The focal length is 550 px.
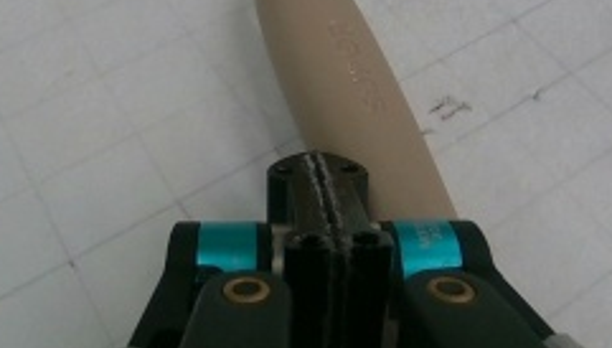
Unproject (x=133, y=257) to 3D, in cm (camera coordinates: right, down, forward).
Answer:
(-3.5, 1.7, 10.7)

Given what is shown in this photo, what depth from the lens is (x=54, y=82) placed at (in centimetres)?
12.5

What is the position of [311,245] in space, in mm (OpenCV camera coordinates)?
(0, 9, 73)

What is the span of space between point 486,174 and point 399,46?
0.124 feet

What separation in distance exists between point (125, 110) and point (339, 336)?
76 mm

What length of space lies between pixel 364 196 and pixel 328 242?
0.017 metres

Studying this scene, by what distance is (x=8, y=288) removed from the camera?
0.103 meters

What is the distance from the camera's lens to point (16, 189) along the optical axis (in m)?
0.112

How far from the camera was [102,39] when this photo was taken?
5.21 inches

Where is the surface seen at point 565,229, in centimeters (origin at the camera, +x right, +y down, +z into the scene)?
(5.3, 1.2, 11.8)

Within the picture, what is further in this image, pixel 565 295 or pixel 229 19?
pixel 229 19

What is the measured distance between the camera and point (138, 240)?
0.109 meters

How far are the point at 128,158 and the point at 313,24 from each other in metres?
0.049

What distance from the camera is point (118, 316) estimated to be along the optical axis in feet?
0.334

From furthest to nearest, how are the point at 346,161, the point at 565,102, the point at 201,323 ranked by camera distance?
the point at 565,102 > the point at 346,161 > the point at 201,323

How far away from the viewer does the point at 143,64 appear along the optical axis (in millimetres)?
130

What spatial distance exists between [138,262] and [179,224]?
0.118 ft

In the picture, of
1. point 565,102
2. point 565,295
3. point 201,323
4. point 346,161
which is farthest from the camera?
point 565,102

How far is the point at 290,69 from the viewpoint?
10.7 centimetres

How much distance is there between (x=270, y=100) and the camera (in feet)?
0.419

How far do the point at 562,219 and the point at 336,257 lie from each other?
6.8 centimetres

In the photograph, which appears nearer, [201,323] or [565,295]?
[201,323]

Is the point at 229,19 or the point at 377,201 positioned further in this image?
the point at 229,19
